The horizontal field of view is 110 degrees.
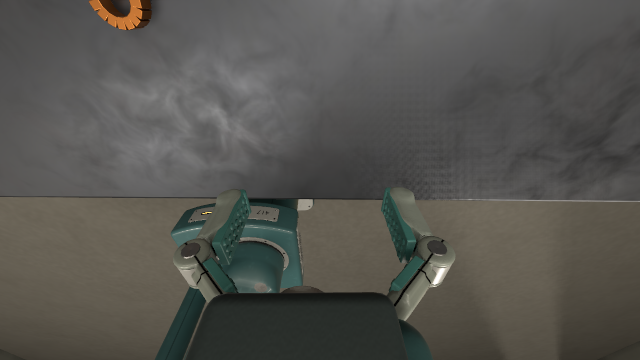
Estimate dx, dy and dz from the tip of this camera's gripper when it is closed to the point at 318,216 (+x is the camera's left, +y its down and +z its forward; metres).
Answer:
(0.009, 0.259, 1.544)

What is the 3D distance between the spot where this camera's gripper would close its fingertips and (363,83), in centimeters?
24.0

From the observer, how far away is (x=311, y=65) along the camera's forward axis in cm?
29.2

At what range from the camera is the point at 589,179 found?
39.7cm

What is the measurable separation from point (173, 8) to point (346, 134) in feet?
0.852

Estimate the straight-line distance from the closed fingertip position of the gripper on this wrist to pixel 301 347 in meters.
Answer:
0.089

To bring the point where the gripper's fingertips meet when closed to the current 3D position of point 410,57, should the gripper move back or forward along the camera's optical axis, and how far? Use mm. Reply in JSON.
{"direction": "forward", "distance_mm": 166}

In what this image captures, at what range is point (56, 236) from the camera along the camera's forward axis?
1.823 m

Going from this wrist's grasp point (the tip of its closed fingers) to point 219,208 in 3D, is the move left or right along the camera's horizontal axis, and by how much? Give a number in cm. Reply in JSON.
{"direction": "left", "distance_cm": 4.4}

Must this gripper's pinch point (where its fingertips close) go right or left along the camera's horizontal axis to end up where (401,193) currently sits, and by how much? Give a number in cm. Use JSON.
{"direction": "right", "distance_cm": 4.1}

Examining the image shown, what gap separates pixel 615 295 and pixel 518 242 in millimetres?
1658

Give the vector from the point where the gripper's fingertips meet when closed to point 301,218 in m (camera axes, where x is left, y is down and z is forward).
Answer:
(0.135, 0.276, 1.558)

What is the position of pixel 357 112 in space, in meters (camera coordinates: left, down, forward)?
(-0.055, -0.098, 0.329)

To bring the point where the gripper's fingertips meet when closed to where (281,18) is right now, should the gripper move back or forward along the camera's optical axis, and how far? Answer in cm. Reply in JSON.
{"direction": "forward", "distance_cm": 14.3}

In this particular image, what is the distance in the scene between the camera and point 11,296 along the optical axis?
242.7cm

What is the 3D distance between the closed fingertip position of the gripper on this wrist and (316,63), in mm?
234

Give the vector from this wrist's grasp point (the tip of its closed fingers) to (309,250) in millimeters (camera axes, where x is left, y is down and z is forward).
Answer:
(86, 585, 1788)

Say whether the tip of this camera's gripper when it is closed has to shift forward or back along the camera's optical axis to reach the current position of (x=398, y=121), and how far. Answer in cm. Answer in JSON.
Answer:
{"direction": "forward", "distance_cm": 21.7}

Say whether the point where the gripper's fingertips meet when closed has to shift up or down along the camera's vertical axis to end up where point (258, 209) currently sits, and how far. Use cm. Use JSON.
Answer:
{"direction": "down", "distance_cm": 6.0}

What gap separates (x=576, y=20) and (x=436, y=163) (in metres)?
0.221
